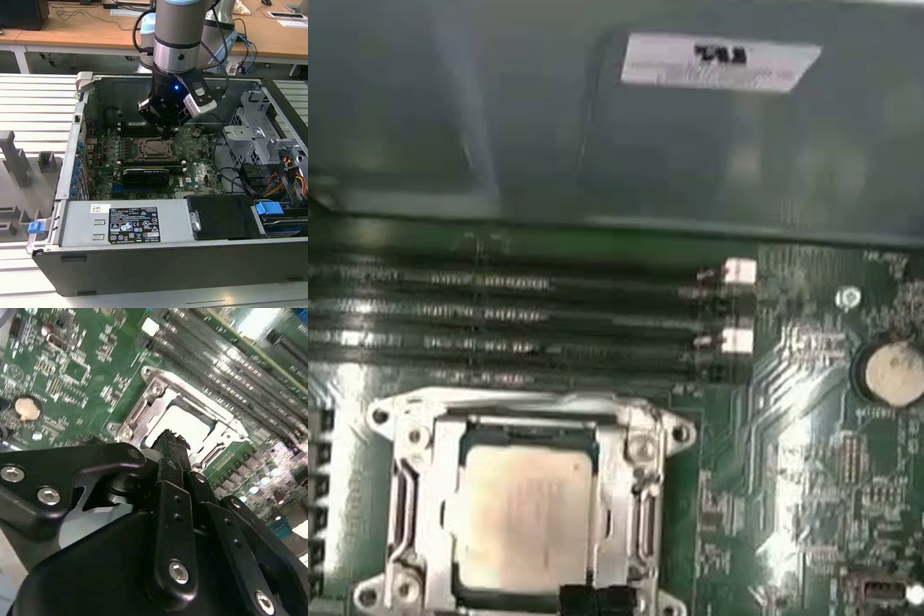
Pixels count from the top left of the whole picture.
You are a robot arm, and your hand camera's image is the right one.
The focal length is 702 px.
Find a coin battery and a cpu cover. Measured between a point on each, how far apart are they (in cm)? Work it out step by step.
Coin battery: at (893, 372), depth ≈ 21.7 cm
Cpu cover: at (519, 435), depth ≈ 21.5 cm
Difference across the image ≈ 11.8 cm
Depth difference = 21.7 − 21.5 = 0.2 cm
Distance = √(difference across the image² + depth difference²) = √(11.8² + 0.2²) = 11.8 cm
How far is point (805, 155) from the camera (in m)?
0.153
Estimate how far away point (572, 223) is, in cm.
22.0
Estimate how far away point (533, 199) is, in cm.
20.0
